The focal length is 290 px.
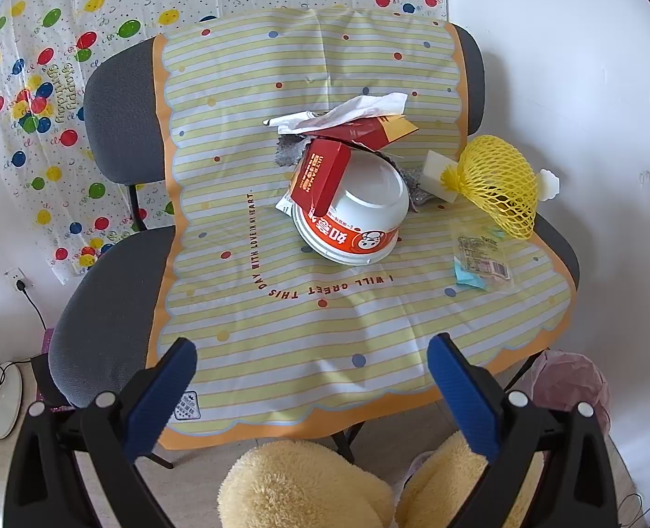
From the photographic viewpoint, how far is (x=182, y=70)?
34.6cm

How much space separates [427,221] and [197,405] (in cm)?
40.6

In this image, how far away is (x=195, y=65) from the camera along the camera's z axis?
347 millimetres

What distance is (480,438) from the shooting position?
6.4 cm

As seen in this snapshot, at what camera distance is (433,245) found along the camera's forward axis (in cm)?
38.6

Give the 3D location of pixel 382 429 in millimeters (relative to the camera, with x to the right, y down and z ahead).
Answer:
(149, 414, 615)

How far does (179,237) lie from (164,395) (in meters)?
0.42

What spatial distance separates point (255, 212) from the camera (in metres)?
0.47

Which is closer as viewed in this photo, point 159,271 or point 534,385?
point 159,271

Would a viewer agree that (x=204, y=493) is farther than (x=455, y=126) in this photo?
Yes

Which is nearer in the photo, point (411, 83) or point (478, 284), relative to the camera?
point (478, 284)

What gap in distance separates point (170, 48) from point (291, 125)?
29.3 centimetres

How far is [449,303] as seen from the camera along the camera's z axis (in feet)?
1.00

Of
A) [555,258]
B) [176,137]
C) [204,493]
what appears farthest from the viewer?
[204,493]

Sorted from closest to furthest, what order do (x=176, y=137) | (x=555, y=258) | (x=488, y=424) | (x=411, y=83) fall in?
(x=488, y=424) → (x=555, y=258) → (x=176, y=137) → (x=411, y=83)

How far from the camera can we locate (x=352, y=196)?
286mm

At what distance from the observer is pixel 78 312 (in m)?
0.30

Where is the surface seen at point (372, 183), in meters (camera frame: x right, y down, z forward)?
(0.052, -0.089, 0.301)

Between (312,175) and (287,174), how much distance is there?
7.95 inches

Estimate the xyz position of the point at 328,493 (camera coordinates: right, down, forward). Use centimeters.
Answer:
(0.5, 19.0, 17.8)

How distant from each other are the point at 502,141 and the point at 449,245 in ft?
0.71

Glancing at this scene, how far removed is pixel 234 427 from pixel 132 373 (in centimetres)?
13.2

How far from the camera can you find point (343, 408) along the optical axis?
25.7 centimetres
